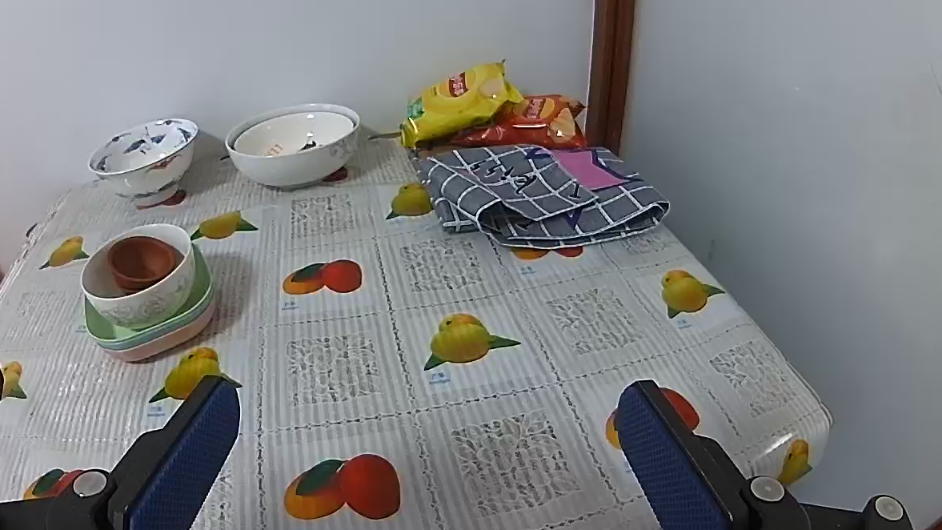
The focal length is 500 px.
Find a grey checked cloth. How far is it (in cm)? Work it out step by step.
Position in the image: (541, 198)
Opposite edges: (430, 197), (664, 197)
Apparent size = 664 − 430 = 234 px
Actual size ≈ 27.4 cm
Distance from the camera = focal length × actual size / apparent size = 500 × 27.4 / 234 = 58.5 cm
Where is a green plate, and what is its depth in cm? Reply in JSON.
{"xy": [110, 335], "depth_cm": 37.8}
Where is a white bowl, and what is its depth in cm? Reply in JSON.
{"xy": [154, 176], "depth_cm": 59.0}
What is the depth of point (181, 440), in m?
0.083
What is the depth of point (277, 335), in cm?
43.7
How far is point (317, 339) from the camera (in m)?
0.434
